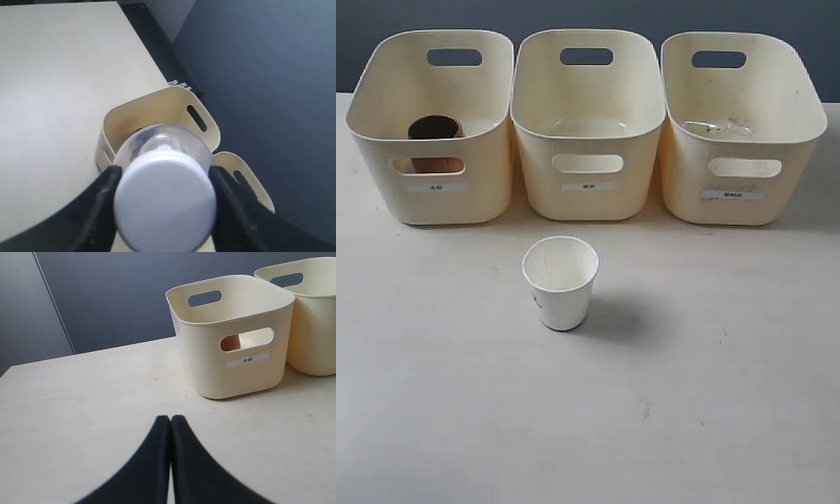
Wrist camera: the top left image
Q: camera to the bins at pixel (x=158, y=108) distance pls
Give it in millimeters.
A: It's roughly 635 mm from the lens.
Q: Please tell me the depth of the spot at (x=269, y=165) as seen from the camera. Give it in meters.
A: 0.944 m, roughly.
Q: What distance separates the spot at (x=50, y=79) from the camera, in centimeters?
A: Depth: 64.9 cm.
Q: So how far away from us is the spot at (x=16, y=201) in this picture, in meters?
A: I'd say 0.488 m.
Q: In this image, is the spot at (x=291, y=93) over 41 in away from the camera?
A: Nope
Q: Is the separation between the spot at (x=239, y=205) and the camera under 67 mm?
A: Nope
